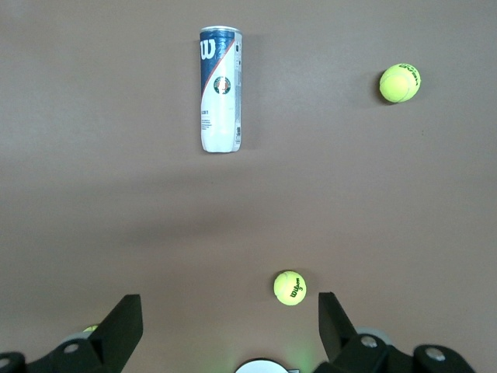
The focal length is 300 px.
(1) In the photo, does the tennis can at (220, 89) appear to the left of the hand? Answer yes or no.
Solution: Yes.
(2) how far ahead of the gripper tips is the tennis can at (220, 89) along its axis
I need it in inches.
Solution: 14.8 in.
